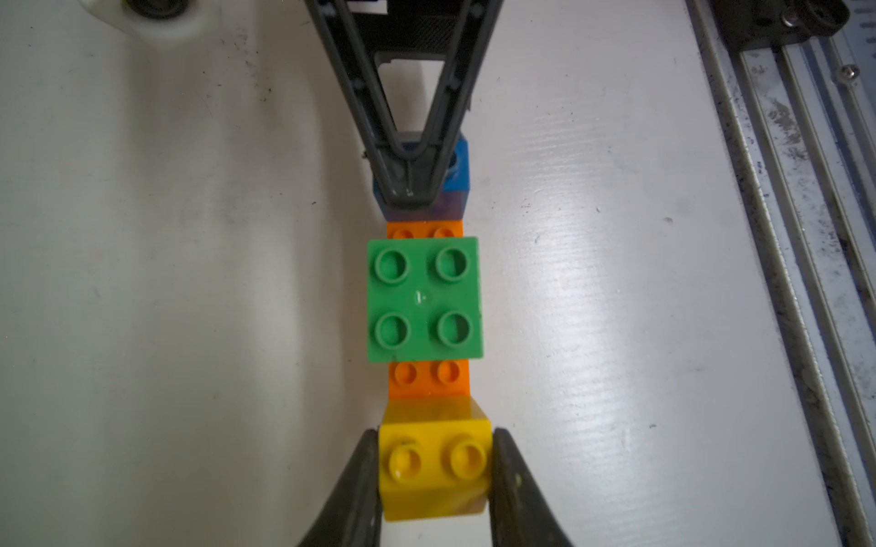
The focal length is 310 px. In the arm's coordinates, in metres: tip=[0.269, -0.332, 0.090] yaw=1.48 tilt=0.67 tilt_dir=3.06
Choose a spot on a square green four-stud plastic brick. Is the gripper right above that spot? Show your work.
Square green four-stud plastic brick: pixel (425, 298)
Spot straight below the gripper: (437, 445)
Error right in the image ≈ -0.003 m
Error up in the image ≈ 0.041 m
Image right, in the arm's axes = (cos(yaw), sin(yaw)) = (cos(1.48), sin(1.48)) = (0.091, 0.996)
Image up, in the arm's axes = (-sin(yaw), cos(yaw)) = (-0.996, 0.091)
Move = error right * image right + error up * image up = -0.003 * (0.091, 0.996) + 0.041 * (-0.996, 0.091) = (-0.041, 0.001) m
Goal = tip + move = (0.269, -0.332) + (-0.041, 0.001) = (0.228, -0.331) m
Length of the move = sqrt((-0.041)^2 + 0.001^2) = 0.041 m
Lined up (within 0.02 m)? 0.041 >= 0.02, so no
